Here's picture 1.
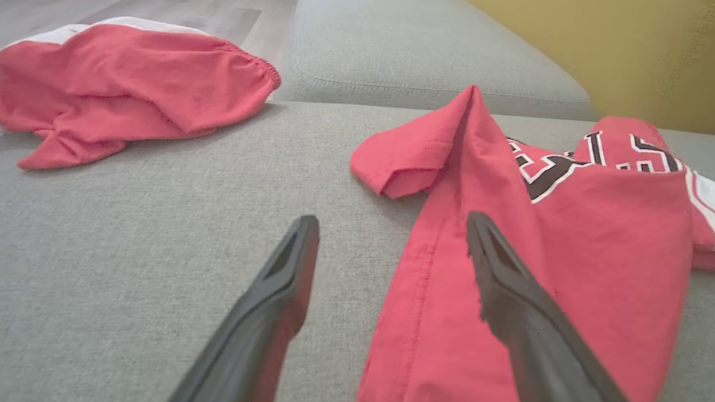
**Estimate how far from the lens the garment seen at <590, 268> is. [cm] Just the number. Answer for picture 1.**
18.5

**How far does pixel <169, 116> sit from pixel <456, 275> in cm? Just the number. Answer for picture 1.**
24.3

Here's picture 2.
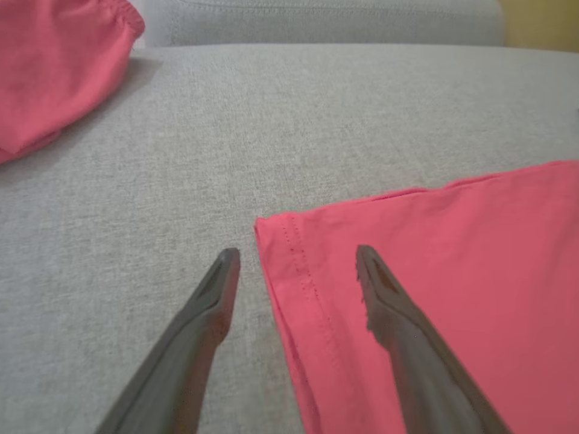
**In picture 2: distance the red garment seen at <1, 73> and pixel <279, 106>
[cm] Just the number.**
14.9

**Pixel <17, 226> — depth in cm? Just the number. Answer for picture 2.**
13.5

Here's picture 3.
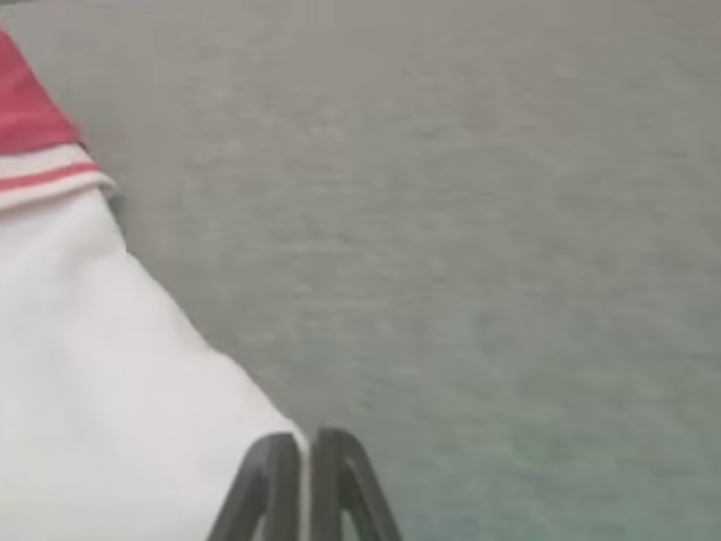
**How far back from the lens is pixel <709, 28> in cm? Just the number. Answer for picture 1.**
49.0

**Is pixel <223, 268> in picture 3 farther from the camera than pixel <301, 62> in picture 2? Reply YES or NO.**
NO

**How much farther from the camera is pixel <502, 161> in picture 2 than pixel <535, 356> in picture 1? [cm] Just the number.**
11.8

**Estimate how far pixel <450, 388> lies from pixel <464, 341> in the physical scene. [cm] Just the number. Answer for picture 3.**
1.1

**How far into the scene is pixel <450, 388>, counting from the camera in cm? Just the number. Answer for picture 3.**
14.0

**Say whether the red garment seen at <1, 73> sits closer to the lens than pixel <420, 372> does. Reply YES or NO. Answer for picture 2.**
NO

